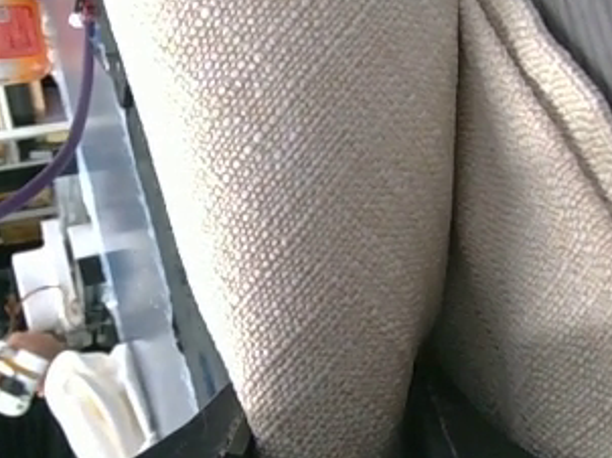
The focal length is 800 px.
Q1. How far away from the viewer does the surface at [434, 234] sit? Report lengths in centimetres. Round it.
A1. 11

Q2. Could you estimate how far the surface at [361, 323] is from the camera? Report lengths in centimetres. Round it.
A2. 11

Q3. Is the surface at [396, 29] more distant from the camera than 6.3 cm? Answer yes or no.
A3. Yes

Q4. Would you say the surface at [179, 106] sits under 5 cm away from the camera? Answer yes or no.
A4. No

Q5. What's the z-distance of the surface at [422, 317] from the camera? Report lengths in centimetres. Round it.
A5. 12

